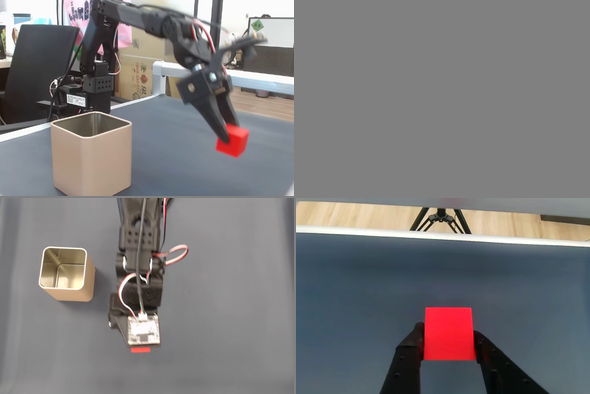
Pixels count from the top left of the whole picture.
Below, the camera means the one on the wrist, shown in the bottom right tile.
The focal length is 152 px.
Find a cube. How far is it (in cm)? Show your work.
Pixel: (448, 333)
Endpoints: (424, 333), (473, 333)
Apparent size = 473 − 424 = 49 px
Actual size ≈ 3.7 cm
Distance from the camera = focal length × actual size ÷ apparent size = 152 × 3.7 ÷ 49 = 11.5 cm
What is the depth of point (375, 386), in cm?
14.5
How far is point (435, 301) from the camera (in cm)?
16.3
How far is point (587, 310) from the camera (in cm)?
17.1
